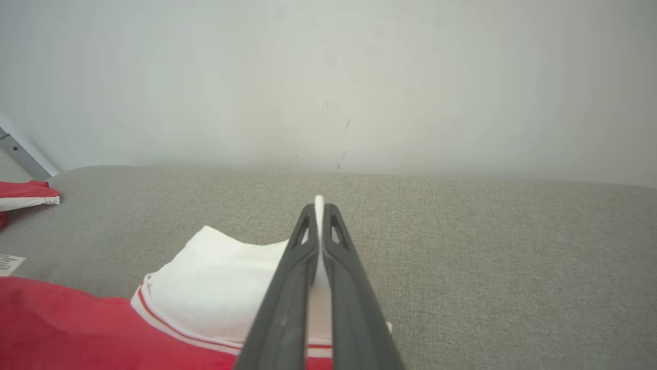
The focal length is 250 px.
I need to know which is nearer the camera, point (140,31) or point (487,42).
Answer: point (487,42)
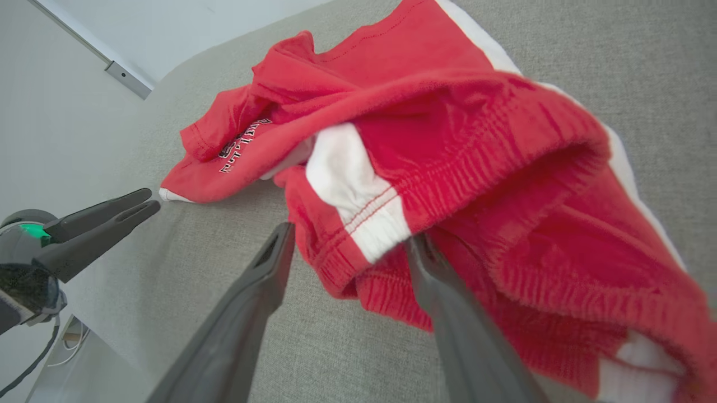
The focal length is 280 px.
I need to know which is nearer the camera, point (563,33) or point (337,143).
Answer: point (337,143)
